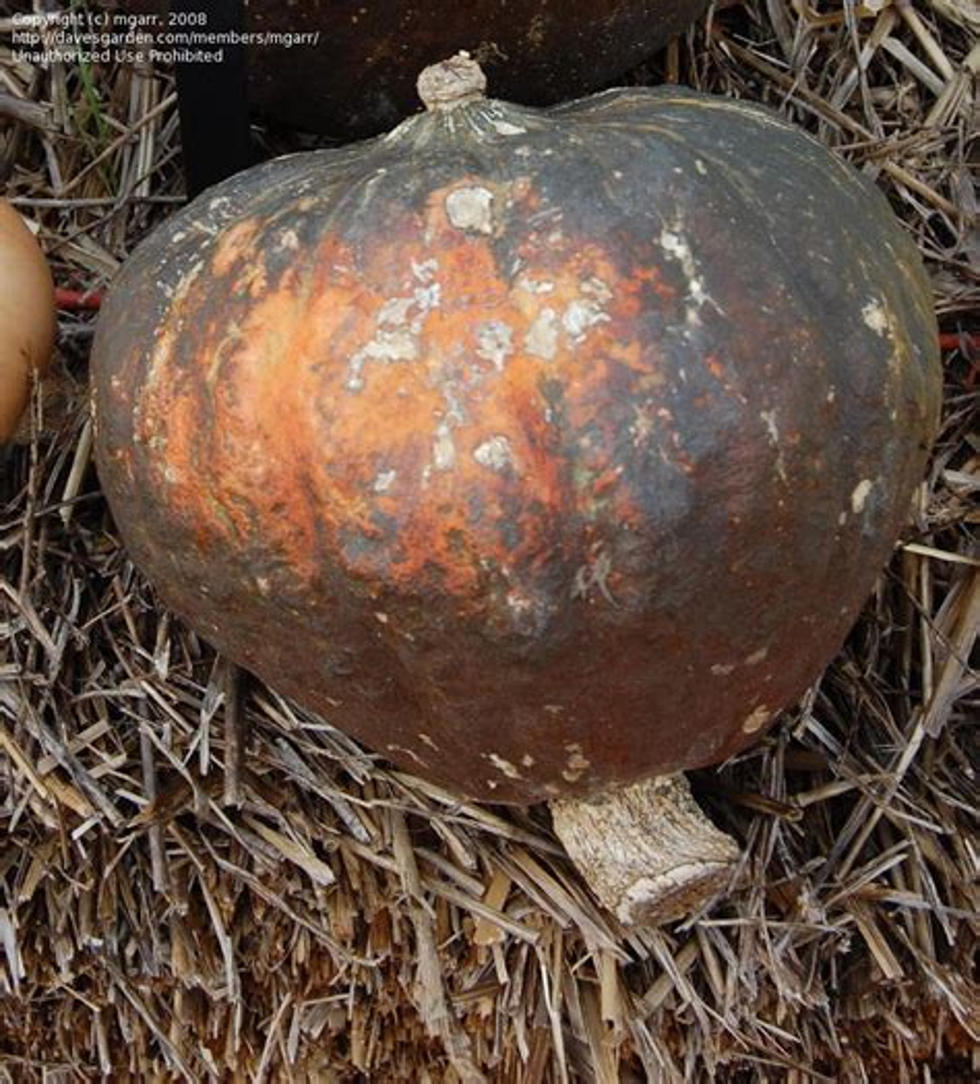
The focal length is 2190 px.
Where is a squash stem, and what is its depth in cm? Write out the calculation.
Location: (646, 849)
Endpoints: (553, 814), (728, 880)
Size in the image = √((728 − 553)² + (880 − 814)²) = 187 px
Real size ≈ 6.9 cm
Distance = focal length × real size ÷ size in the image = 2190 × 6.9 ÷ 187 = 80.8 cm
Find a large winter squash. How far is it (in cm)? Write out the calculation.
Location: (528, 431)
Endpoints: (100, 456), (937, 406)
Size in the image = √((937 − 100)² + (456 − 406)²) = 838 px
Real size ≈ 27.3 cm
Distance = focal length × real size ÷ size in the image = 2190 × 27.3 ÷ 838 = 71.3 cm
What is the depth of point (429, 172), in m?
0.724
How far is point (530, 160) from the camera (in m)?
0.721
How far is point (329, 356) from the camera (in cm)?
70.1
